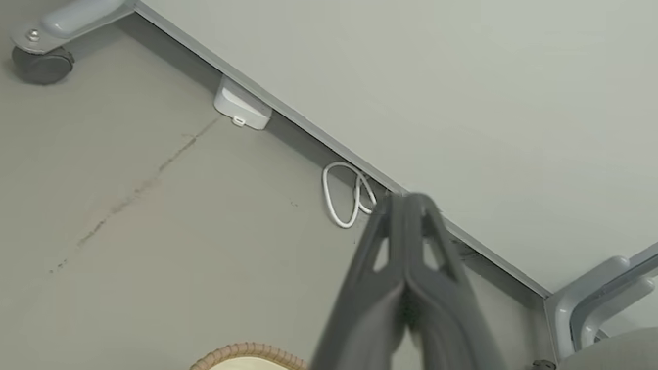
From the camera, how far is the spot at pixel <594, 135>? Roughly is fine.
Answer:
70 centimetres
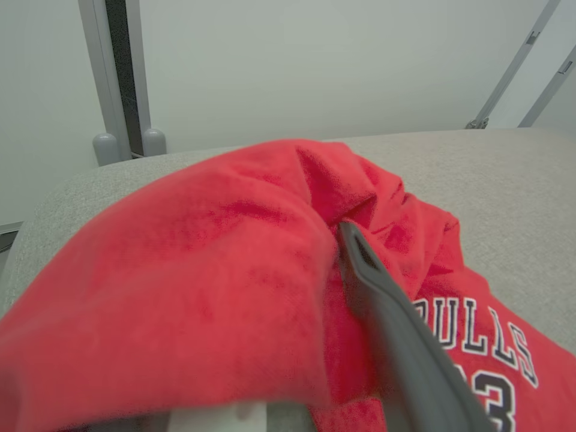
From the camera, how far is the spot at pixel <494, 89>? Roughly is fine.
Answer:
98 centimetres
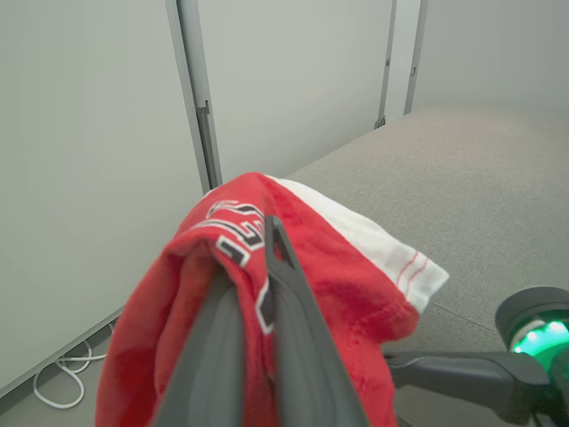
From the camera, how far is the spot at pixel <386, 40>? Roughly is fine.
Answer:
134 centimetres
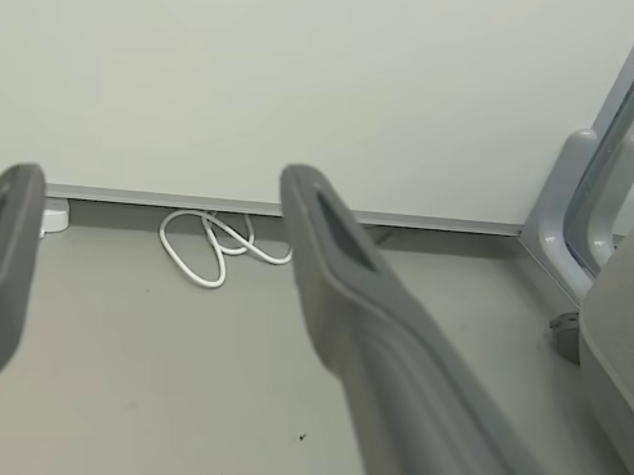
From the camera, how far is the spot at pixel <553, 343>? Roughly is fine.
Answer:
93 centimetres
